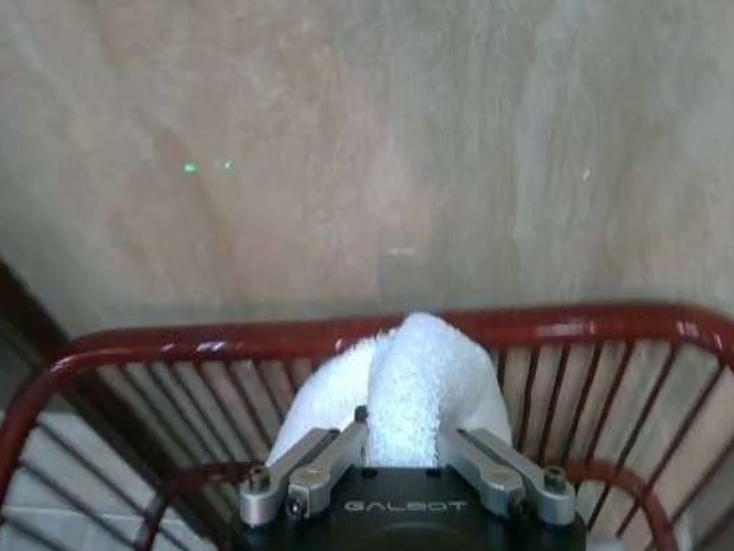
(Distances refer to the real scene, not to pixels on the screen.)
As the crow flies, point x=646, y=458 to point x=603, y=420 is 49 millimetres.
When point x=646, y=458 and point x=622, y=317 are compared by camera distance, the farther is point x=646, y=458.
The distance from the camera to point x=618, y=437 is 312 millimetres.
Point x=645, y=505 has a depth from the camera of 340 millimetres.
A straight line from point x=622, y=317 to point x=645, y=505 would be 177 millimetres long.
Looking through the camera, point x=603, y=420 is about 303 millimetres away.
The depth at point x=568, y=443 is 323 millimetres.
